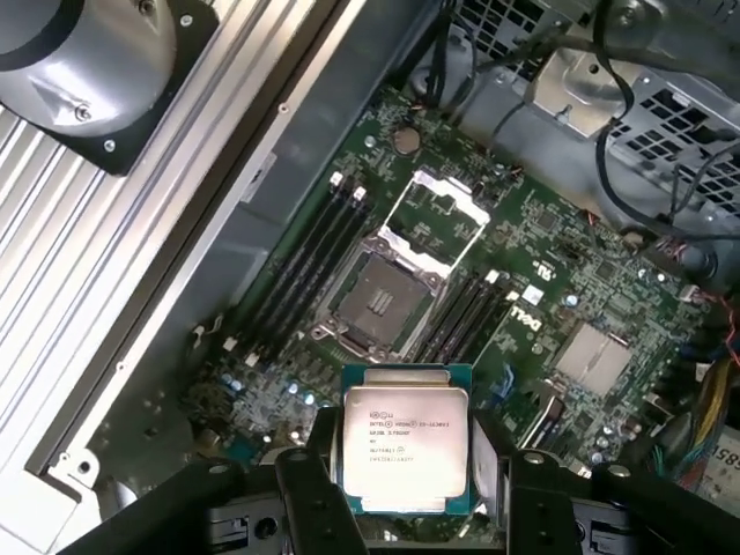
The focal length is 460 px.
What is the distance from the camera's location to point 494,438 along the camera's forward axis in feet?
0.42

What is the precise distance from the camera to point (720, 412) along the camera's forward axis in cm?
28.1

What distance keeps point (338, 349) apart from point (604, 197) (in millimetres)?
243

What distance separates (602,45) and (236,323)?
0.983 feet

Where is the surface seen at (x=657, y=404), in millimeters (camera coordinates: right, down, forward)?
(217, 92, 343)

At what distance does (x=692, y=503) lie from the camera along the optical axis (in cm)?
9.2

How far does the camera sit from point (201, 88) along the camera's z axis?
37.5 centimetres

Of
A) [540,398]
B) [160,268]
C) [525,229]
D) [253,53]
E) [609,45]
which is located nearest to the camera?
[160,268]

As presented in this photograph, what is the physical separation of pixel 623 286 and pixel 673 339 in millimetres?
56

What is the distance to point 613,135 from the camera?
34.8 cm

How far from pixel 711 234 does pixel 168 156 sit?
42.0 cm

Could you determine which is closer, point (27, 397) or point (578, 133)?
point (578, 133)

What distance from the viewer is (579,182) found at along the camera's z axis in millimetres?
362

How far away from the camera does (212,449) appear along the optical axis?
0.34 metres

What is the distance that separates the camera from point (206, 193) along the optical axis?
0.673 ft

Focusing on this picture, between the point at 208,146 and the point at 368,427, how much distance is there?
0.30m

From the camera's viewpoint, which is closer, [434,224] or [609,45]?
[609,45]

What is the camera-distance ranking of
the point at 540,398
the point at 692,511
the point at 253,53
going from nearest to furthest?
the point at 692,511
the point at 540,398
the point at 253,53

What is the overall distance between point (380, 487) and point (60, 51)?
1.070 ft

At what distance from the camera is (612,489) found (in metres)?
0.10

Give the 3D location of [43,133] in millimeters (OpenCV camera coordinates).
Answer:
(-274, -125, 377)

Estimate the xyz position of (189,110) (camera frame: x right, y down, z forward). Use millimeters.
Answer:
(-150, -143, 375)

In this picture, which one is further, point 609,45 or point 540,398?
point 540,398
